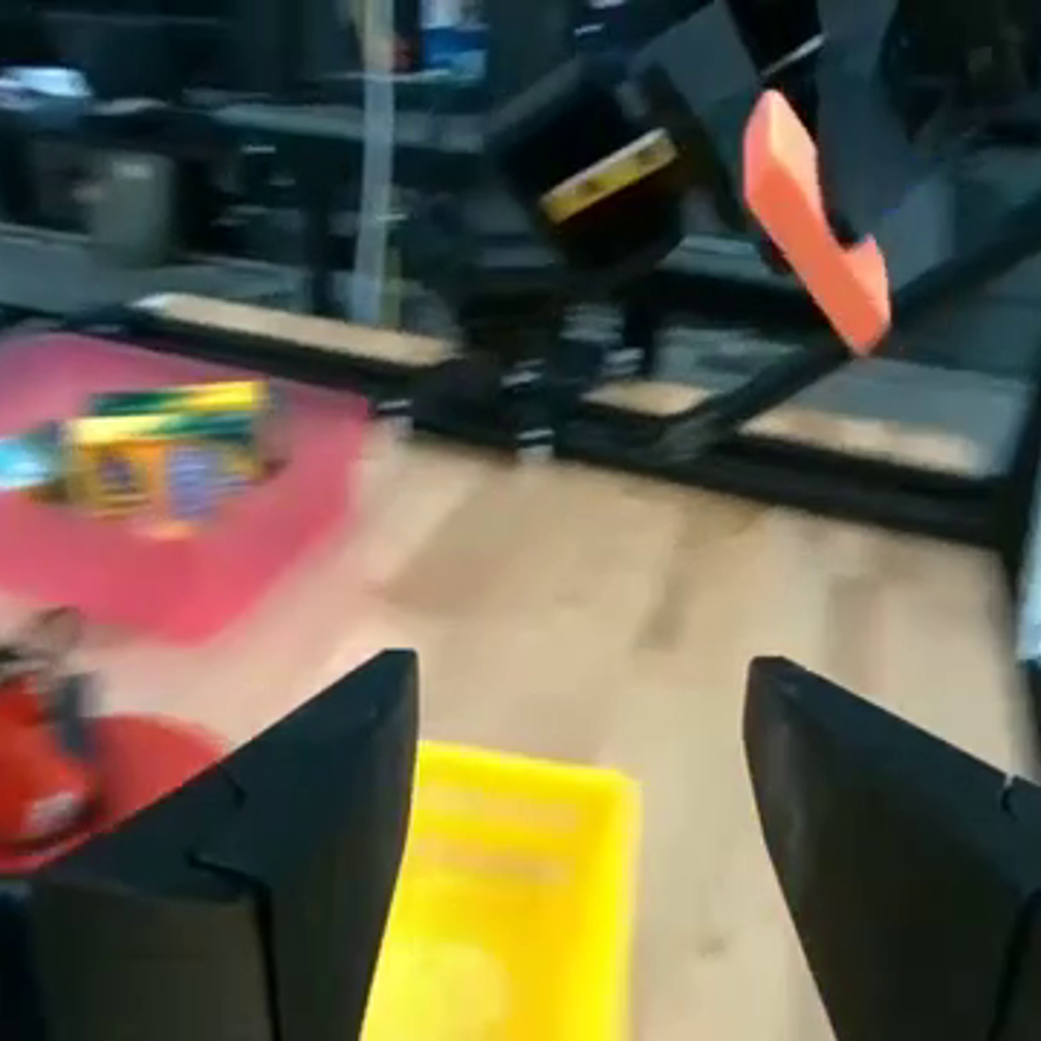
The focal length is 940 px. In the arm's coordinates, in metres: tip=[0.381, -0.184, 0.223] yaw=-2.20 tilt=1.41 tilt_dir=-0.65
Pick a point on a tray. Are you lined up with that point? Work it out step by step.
Tray: at (498, 866)
Where the gripper would land if lowered vertically: below the image
Gap right in the image: about 0.015 m
Gap up in the image: about 0.162 m
Image right, in the arm's axes = (cos(yaw), sin(yaw)) = (cos(-2.20), sin(-2.20)) = (-0.589, -0.808)
Image up, in the arm's axes = (-sin(yaw), cos(yaw)) = (0.808, -0.589)
Move = gap right * image right + gap up * image up = 0.015 * (-0.589, -0.808) + 0.162 * (0.808, -0.589) = (0.122, -0.108) m
New position = tip + move = (0.381, -0.184) + (0.122, -0.108) = (0.503, -0.292) m
Length of the move = sqrt(0.122^2 + (-0.108)^2) = 0.163 m
Lined up (within 0.02 m)? 0.163 >= 0.02, so no
